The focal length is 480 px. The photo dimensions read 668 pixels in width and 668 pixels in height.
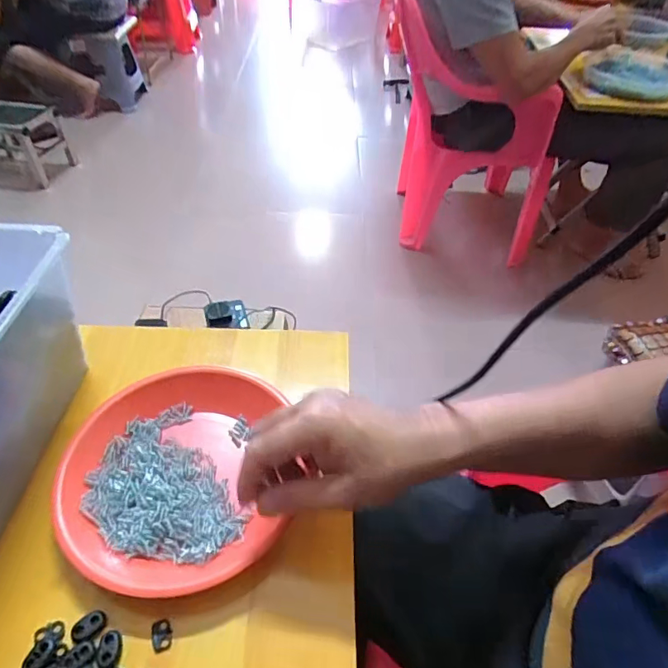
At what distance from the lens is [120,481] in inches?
15.39

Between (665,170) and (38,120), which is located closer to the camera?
(665,170)

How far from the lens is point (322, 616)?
1.122 ft

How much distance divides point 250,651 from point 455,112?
1227 mm

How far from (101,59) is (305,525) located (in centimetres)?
248.5

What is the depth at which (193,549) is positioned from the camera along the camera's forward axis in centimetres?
35.4

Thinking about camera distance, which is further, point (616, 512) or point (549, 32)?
point (549, 32)

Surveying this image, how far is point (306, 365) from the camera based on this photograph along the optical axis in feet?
1.778

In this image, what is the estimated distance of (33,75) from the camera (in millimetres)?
2022

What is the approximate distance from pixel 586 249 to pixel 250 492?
126.6cm

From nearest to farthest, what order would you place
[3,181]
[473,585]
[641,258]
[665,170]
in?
[473,585]
[665,170]
[641,258]
[3,181]

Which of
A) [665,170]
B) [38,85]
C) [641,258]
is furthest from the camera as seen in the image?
[38,85]

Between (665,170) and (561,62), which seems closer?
(561,62)

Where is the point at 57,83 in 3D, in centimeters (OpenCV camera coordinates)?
(-116.2, -105.5, 202.5)

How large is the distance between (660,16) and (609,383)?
170.6 cm

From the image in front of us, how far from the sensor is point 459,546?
0.424 m

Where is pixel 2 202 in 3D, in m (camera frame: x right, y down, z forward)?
(-1.196, -0.472, 1.736)

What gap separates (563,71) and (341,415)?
3.738ft

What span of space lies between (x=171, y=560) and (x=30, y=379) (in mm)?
185

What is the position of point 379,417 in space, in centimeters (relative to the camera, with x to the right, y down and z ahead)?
(3.1, 5.7, 32.8)

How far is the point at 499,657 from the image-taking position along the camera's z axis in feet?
1.229

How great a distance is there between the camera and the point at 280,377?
540mm

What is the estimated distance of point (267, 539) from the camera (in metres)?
0.342
